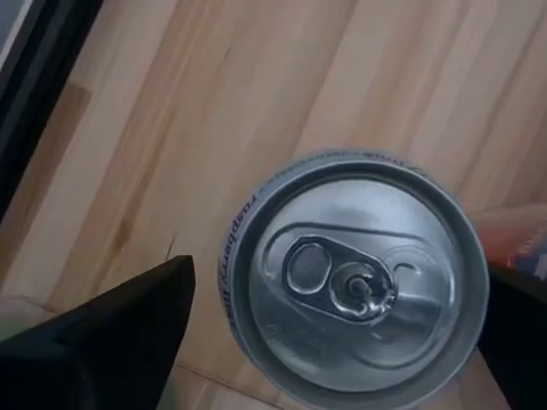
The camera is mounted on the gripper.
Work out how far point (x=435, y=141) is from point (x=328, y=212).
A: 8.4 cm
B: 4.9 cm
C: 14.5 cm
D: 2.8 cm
C
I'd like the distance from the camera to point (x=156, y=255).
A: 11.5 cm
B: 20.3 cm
B
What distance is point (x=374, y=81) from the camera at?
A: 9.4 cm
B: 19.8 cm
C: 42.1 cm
B
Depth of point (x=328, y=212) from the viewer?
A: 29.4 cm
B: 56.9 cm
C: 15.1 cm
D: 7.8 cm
D
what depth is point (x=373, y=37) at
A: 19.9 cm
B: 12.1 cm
A
